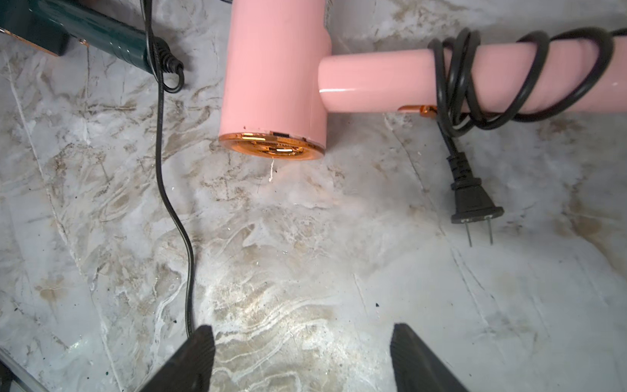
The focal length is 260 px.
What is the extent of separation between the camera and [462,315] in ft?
0.592

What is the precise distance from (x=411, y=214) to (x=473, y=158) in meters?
0.055

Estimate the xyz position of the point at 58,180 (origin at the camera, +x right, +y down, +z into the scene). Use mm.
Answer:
(-315, -17, 302)

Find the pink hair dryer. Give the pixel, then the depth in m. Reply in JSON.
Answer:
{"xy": [276, 57], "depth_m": 0.150}

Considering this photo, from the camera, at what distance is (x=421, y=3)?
0.195m

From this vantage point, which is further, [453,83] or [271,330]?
[271,330]

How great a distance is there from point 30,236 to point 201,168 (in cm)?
27.5

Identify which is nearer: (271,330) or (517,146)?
(517,146)

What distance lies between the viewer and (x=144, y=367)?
255 millimetres

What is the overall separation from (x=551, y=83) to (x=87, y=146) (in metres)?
0.418

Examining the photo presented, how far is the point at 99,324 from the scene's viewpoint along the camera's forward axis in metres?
0.274

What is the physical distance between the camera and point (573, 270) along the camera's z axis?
0.165m

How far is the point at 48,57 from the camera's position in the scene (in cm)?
31.7

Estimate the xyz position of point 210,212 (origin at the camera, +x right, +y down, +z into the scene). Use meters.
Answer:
(-0.098, 0.015, 0.239)

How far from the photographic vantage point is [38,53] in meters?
0.324

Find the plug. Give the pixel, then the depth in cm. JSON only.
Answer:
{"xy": [473, 199], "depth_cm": 16.7}

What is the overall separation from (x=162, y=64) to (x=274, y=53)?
0.503 ft

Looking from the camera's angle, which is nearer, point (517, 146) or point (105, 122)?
point (517, 146)

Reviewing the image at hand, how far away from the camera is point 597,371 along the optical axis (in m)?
0.161

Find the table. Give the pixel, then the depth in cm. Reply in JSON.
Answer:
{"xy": [298, 262], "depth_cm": 21.4}
